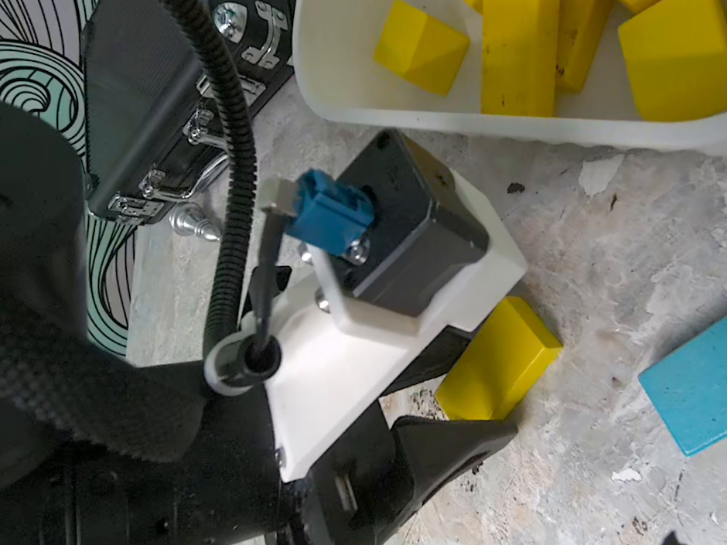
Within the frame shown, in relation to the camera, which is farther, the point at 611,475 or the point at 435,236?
the point at 611,475

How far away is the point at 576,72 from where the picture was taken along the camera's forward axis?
0.669ft

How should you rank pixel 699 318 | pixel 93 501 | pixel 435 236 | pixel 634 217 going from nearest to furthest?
1. pixel 435 236
2. pixel 93 501
3. pixel 699 318
4. pixel 634 217

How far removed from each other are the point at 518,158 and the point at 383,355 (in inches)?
5.45

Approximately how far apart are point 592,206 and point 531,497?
0.396 feet

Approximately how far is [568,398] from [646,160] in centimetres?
9.5

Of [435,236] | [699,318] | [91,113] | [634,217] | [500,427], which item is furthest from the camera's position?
[91,113]

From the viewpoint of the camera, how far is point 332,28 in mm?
274

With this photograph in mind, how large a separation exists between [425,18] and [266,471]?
0.20 meters

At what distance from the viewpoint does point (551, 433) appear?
215 millimetres

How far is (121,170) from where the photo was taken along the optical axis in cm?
47.8

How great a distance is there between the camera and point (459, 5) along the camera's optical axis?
268mm

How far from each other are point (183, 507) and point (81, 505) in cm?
2.5

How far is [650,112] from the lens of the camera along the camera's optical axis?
0.540ft

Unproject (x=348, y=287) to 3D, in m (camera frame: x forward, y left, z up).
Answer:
(0.133, 0.003, -0.003)

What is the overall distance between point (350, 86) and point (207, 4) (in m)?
0.14

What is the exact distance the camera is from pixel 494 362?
0.733 feet

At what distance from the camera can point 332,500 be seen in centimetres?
15.9

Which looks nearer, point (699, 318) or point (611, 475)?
point (699, 318)

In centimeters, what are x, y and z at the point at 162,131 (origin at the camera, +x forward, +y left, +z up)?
(43.1, 15.1, 10.2)

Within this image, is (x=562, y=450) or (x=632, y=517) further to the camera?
(x=562, y=450)

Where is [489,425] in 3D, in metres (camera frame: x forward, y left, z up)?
(0.210, -0.054, -0.059)

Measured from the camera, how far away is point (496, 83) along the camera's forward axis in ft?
0.69
